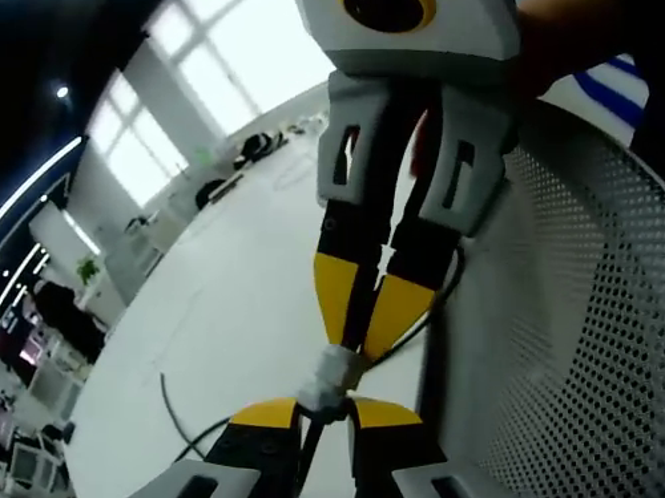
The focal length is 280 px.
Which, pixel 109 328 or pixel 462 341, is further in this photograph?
pixel 109 328

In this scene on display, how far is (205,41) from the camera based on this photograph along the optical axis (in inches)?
76.25

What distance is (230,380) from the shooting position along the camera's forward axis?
38.2 centimetres

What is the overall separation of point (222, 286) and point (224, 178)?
125.3 cm

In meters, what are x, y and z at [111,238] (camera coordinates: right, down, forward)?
(-4.282, -0.299, 4.220)

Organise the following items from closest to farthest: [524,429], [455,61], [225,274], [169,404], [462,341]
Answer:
[455,61] → [524,429] → [462,341] → [169,404] → [225,274]

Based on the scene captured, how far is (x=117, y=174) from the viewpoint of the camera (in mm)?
3277

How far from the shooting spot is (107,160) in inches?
123.30

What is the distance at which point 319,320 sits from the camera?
0.392 m

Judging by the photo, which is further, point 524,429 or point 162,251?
point 162,251

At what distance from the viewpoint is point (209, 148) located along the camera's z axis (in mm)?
2760

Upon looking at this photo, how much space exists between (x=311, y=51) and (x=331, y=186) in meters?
2.436

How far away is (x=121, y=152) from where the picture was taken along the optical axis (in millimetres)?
2996

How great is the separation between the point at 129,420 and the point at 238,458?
0.638m

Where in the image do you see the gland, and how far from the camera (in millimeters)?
[327,375], 102 millimeters

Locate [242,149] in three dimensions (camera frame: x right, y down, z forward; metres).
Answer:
(-0.536, -0.613, 1.570)

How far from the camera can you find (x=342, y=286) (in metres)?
0.116

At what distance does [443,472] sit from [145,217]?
4269mm
